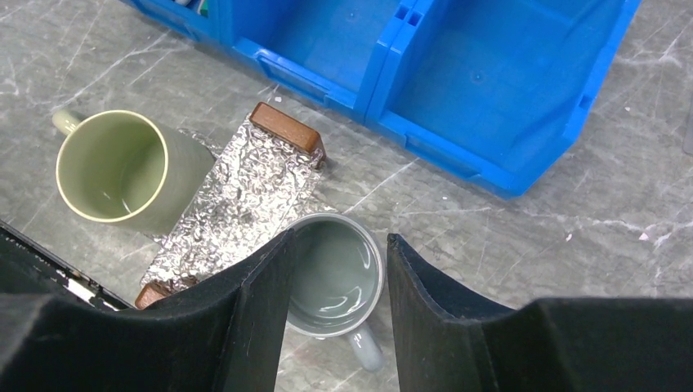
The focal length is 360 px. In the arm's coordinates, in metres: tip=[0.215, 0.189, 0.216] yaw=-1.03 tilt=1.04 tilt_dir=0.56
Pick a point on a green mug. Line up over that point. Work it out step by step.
Green mug: at (133, 167)
Going straight down, the gripper lands at: (354, 247)
Gap right in the picture ≈ -0.221 m
Gap up in the picture ≈ 0.078 m
Picture right, in the arm's axes = (cos(yaw), sin(yaw)) = (cos(-1.03), sin(-1.03)) = (0.515, -0.857)
Picture up, in the arm's axes = (-sin(yaw), cos(yaw)) = (0.857, 0.515)
Move = gap right × picture right + gap up × picture up = -0.221 × (0.515, -0.857) + 0.078 × (0.857, 0.515) = (-0.047, 0.230) m
Target = tip + move = (0.215, 0.189) + (-0.047, 0.230) = (0.168, 0.419) m
Length of the move = √((-0.047)² + 0.230²) = 0.235 m
Already lined up (within 0.02 m)? 0.235 ≥ 0.02, so no
